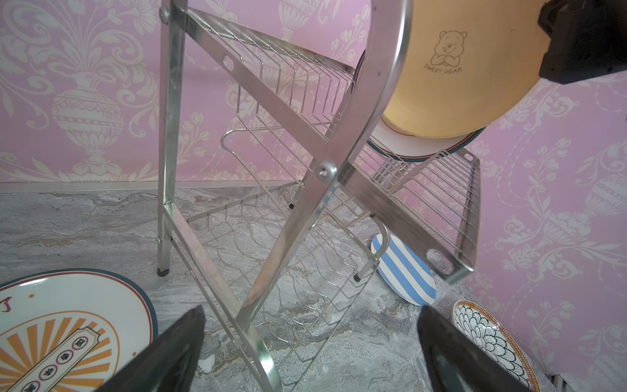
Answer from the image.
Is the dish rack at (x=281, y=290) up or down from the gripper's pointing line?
Down
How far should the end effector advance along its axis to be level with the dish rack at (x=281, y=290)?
23 cm
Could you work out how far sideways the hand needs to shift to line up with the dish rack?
Left: 5 cm
